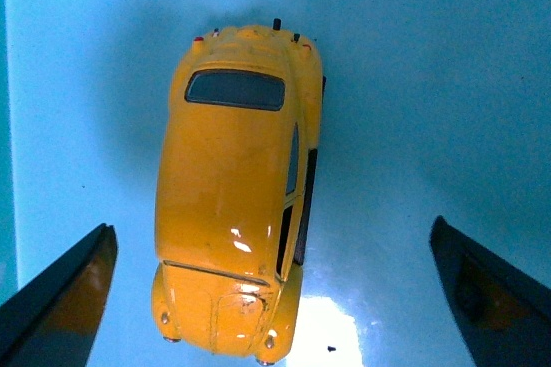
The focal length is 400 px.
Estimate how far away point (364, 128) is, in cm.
12.8
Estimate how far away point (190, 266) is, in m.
0.099
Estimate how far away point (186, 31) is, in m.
0.141
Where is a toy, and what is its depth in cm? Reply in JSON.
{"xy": [236, 198], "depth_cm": 9.3}
